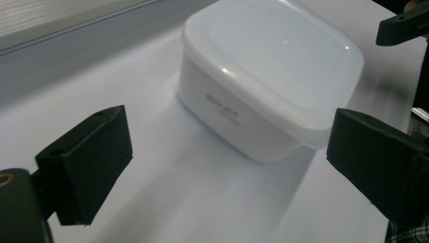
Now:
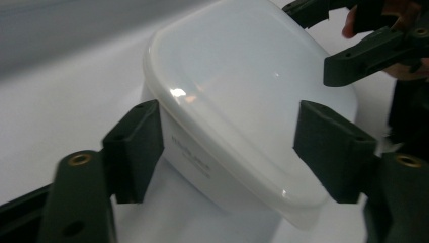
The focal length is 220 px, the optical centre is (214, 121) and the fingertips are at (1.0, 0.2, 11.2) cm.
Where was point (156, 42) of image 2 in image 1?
[190, 24]
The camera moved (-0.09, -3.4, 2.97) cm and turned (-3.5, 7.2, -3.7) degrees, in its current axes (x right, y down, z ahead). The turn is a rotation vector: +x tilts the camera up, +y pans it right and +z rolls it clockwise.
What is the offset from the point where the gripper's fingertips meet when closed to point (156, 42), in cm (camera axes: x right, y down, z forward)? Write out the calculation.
In image 1: (190, 24)
Lens distortion: small
With the camera's turn undone = (190, 24) rotated by (3.5, -7.2, 3.7) degrees = (167, 3)
Parallax in y = 3 - 42 = -39 px
Pixels from centre = 3 - 121 = -118 px
Depth = (focal length * move down - pixels from centre * move ahead) / parallax = (220 * (-3.4) - (-118) * 2.97) / (-39) = (-748 - (-350.46)) / (-39) = -397.54 / (-39) = 10.2 cm
Right of the camera = (x - centre x) * depth / focal length = (156 - 214) * 10.2 / 220 = -2.7 cm
Down from the camera = (y - centre y) * depth / focal length = (42 - 121) * 10.2 / 220 = -3.7 cm
Offset = (right, down, depth) - fingertips = (-2.7, -3.7, 10.2) - (1.0, 0.2, 11.2) = (-3.7, -3.9, -1.0) cm
Between the fingers? no
